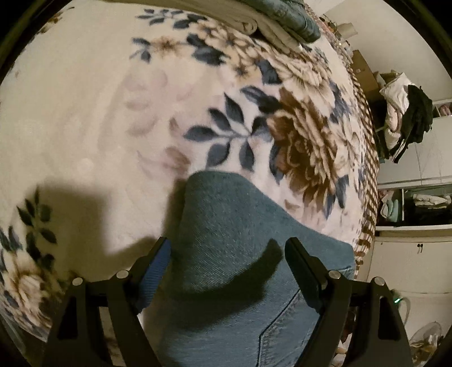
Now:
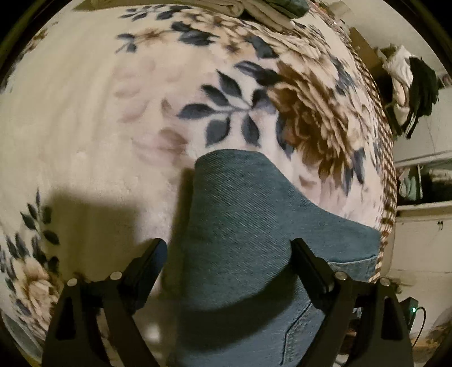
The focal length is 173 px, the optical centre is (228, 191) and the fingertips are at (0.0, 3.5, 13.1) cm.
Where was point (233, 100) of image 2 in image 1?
[235, 126]
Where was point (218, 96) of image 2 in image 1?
[222, 120]
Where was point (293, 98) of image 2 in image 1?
[289, 126]
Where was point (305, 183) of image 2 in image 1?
[290, 207]
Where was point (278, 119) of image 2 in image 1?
[273, 147]
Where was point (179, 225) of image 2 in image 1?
[172, 233]
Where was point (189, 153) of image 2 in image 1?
[190, 173]
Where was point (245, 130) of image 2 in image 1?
[242, 155]
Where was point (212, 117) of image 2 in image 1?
[214, 141]
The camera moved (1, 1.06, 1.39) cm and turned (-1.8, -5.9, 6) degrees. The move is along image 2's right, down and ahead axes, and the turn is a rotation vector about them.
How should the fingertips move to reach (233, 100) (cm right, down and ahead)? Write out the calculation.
In image 1: (235, 126)
Lens distortion: too large to triangulate
Depth ≈ 12.3 cm
Right of the camera ≈ 0.4 cm
Down from the camera ≈ -7.2 cm
From the fingertips = (right, down, depth) - fingertips = (0.4, -7.2, 12.3) - (0.0, 3.5, 13.1) = (0.4, -10.7, -0.8) cm
If I closed now, would that point be between the fingertips? no
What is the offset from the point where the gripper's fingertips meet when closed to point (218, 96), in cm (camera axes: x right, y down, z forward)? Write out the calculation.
In image 1: (222, 120)
Lens distortion: too large to triangulate
Depth ≈ 11.9 cm
Right of the camera ≈ -0.8 cm
Down from the camera ≈ -7.4 cm
From the fingertips = (right, down, depth) - fingertips = (-0.8, -7.4, 11.9) - (0.0, 3.5, 13.1) = (-0.8, -10.9, -1.2) cm
If I closed now, would that point be between the fingertips? no
